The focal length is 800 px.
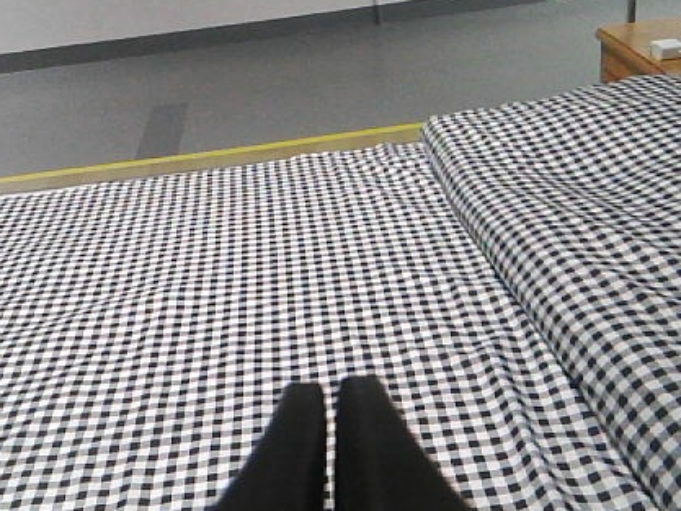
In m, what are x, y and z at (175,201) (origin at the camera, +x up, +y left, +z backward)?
(0.092, 0.281, -1.370)

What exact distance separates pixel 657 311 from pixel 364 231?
482mm

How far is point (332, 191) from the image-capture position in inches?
52.47

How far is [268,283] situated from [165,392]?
0.796 feet

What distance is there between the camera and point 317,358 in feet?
2.998

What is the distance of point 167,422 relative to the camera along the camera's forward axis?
83.8 centimetres

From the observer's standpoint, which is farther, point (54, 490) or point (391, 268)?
point (391, 268)

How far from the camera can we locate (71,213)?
4.524 ft

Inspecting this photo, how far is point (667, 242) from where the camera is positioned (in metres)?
0.911

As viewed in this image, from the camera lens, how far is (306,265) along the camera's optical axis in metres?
1.108

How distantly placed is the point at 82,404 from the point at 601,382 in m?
0.535

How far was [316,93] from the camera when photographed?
3.588m

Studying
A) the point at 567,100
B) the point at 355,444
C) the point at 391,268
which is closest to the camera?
the point at 355,444

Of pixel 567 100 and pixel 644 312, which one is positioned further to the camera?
pixel 567 100

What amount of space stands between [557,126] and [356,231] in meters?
0.370

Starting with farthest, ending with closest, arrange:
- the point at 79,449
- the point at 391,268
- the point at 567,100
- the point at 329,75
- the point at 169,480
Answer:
1. the point at 329,75
2. the point at 567,100
3. the point at 391,268
4. the point at 79,449
5. the point at 169,480

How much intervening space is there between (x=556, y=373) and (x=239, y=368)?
34.2 centimetres

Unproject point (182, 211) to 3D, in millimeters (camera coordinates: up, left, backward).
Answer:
(72, 261, -1327)

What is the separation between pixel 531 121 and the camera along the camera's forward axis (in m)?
1.310

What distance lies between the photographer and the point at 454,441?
76.9 cm

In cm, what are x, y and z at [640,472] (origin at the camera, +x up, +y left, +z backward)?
(-17.9, -24.7, -68.0)

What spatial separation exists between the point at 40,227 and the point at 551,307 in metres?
0.860

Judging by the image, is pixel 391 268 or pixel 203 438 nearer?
pixel 203 438
